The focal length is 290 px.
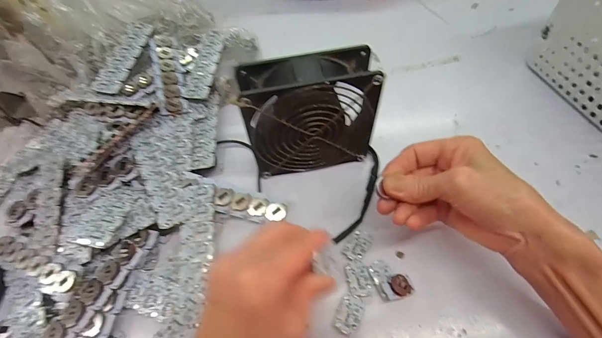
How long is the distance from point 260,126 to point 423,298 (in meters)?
0.199

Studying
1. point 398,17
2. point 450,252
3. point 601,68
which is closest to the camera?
point 450,252

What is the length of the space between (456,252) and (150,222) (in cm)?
28.2

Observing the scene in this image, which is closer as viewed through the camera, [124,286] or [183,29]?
[124,286]

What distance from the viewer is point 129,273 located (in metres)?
0.246

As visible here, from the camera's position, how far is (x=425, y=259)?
0.262 meters

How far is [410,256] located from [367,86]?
0.155 metres

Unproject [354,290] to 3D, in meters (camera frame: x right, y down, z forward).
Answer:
(0.045, 0.102, 0.243)

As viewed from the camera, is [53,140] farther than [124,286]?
Yes

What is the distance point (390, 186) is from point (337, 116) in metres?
0.075

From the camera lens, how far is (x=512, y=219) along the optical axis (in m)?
0.191

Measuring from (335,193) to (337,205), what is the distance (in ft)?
0.044

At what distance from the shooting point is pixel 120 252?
25.4 centimetres

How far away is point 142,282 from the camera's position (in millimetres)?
250

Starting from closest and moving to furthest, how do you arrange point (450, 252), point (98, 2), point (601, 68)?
point (450, 252), point (601, 68), point (98, 2)

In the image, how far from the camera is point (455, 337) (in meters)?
0.226

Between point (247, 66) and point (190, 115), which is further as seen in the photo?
point (190, 115)

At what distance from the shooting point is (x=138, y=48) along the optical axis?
0.348 m

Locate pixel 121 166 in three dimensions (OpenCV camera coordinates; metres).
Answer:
(-0.178, -0.002, 0.287)

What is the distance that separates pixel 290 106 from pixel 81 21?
1.053 ft

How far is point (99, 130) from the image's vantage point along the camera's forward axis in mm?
314

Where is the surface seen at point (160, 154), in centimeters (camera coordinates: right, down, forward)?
(-14.2, -1.5, 29.2)

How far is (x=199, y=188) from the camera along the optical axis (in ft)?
0.917
